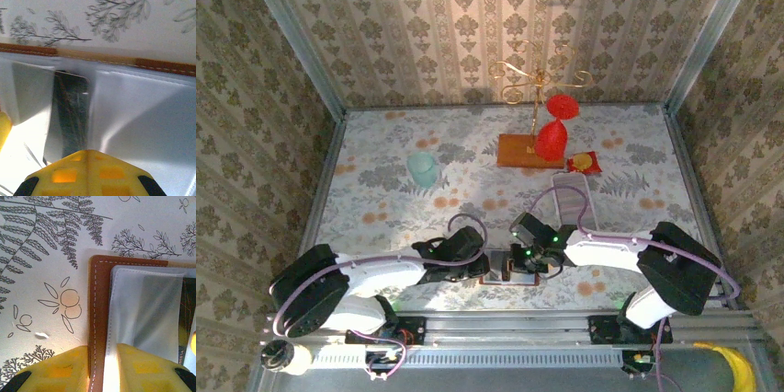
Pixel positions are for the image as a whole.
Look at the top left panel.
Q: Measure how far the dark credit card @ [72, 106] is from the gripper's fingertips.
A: ~0.032 m
